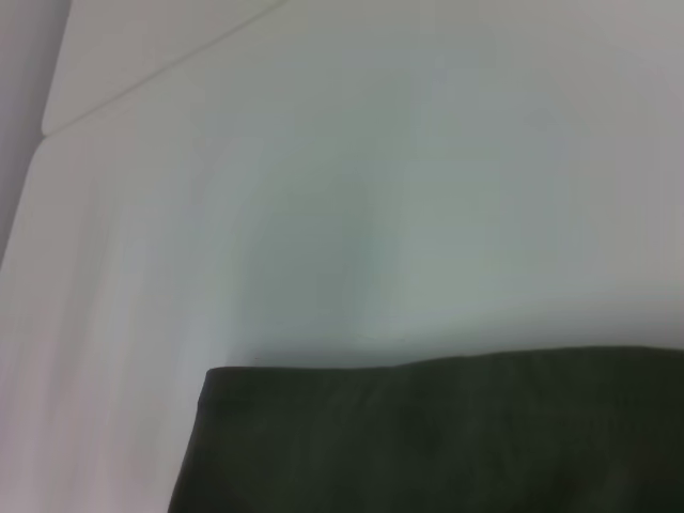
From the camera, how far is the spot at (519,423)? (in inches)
8.3 in
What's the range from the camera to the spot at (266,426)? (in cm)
29.0 cm
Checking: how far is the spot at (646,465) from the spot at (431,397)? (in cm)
7.6 cm
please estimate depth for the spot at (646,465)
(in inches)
7.3 in
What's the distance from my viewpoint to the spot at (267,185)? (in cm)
37.8 cm
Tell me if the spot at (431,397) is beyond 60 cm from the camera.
no
